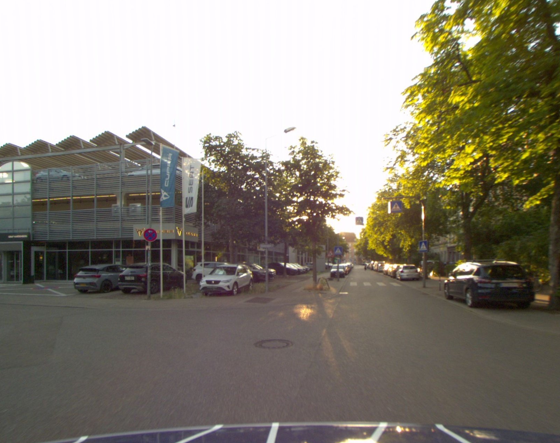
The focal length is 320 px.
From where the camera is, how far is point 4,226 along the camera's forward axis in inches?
958

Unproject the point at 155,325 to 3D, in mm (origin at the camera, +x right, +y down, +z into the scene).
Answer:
(-3411, 2863, 8417)

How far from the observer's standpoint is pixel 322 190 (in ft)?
56.8

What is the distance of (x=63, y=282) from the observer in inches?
938

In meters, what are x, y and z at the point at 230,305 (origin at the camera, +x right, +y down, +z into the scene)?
(-1.99, 3.44, 12.64)

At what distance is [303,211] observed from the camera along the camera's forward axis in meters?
21.0

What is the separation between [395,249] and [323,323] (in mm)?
46131

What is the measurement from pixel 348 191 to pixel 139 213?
1425cm

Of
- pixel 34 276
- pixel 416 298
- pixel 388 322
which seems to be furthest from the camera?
pixel 34 276

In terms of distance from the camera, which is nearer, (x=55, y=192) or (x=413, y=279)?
(x=55, y=192)

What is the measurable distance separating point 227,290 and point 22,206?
65.3 feet

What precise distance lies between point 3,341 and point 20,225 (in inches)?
862

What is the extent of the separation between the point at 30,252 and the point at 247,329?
78.7 ft

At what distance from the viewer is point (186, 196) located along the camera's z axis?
56.0ft

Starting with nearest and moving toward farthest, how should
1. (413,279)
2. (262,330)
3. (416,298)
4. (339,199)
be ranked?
(262,330)
(416,298)
(339,199)
(413,279)

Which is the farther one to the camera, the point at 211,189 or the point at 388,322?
the point at 211,189

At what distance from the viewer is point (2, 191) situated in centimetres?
2466

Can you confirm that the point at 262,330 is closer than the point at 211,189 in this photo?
Yes

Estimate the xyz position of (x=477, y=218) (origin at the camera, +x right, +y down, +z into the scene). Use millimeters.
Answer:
(12825, -85, 21096)

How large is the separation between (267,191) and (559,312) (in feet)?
45.4

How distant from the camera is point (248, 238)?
22.3 meters

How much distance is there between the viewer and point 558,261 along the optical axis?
33.4 feet

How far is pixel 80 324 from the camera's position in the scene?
28.4ft
